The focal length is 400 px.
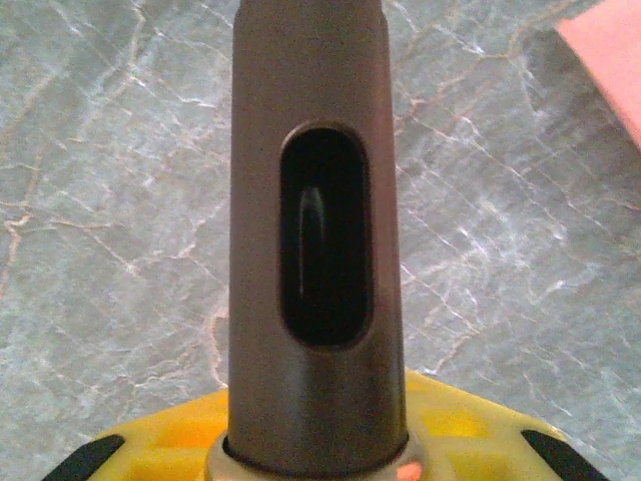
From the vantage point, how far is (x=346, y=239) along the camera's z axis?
5.6 cm

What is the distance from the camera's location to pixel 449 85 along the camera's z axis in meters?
0.136

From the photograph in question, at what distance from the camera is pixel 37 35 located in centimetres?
14.2

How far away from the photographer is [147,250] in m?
0.166

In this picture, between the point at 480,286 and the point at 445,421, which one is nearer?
the point at 445,421

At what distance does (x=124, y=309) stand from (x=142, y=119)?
8.4 cm

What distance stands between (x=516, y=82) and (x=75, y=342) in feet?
0.704

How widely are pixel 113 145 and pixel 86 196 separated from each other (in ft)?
0.084

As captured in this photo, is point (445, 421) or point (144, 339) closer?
point (445, 421)

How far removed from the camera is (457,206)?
0.149 meters

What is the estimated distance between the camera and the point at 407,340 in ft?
0.555

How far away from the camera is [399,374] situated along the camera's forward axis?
0.056 meters

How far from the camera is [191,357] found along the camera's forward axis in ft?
0.594

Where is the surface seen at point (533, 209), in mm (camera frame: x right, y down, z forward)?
(82, -12, 147)

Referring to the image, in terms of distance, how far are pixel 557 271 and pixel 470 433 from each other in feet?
0.378

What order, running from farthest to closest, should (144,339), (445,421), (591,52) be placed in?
1. (144,339)
2. (591,52)
3. (445,421)

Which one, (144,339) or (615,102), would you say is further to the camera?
(144,339)

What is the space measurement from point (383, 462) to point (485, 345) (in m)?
0.131

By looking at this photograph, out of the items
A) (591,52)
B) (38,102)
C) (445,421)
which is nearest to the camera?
(445,421)

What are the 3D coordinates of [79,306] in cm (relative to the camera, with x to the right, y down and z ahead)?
(-10.7, 2.9, 17.7)

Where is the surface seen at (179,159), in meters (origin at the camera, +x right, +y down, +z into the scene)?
(-0.053, -0.032, 0.153)

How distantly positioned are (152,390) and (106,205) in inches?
3.59

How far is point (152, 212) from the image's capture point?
160 millimetres
